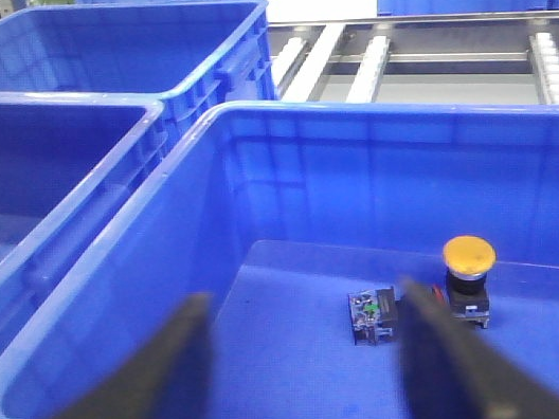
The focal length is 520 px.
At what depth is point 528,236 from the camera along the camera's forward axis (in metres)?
0.449

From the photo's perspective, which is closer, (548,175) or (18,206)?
(548,175)

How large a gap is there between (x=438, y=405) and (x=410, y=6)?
1315 mm

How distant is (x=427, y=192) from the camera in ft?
1.483

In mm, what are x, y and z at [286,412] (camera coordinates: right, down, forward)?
(5, 149, 392)

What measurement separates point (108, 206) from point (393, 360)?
0.251 metres

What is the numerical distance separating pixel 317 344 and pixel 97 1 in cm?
141.6

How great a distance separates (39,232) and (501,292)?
1.208 feet

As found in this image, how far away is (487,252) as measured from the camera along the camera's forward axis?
0.389m

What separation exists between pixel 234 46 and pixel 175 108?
14.1cm

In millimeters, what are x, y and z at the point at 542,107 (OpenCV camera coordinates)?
(199, -77, 384)

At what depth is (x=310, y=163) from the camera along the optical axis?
18.50 inches

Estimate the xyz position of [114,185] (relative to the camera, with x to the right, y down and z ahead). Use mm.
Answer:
(-129, -19, 415)

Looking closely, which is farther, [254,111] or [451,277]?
[254,111]

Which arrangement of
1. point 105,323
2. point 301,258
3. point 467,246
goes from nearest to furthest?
1. point 105,323
2. point 467,246
3. point 301,258

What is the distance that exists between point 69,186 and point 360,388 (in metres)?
0.380

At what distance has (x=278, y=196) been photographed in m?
0.505

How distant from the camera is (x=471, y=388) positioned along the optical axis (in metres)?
0.097

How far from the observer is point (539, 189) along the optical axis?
41.8 cm

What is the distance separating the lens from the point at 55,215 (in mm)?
362

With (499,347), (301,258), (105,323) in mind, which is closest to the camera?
(499,347)

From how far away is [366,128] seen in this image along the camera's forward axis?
43.0cm

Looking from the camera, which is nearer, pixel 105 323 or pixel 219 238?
pixel 105 323
